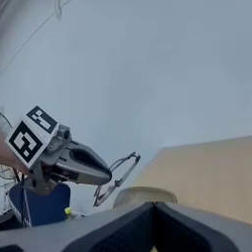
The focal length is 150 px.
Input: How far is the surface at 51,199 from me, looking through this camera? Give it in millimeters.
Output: approx. 751 millimeters
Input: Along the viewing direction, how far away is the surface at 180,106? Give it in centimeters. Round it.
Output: approx. 81 centimeters
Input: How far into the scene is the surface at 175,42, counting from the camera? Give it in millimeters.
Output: approx. 762 millimeters
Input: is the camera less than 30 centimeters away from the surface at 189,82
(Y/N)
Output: N
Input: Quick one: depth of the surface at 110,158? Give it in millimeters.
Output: approx. 1145 millimeters
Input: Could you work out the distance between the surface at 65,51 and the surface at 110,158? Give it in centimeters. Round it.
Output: approx. 96 centimeters
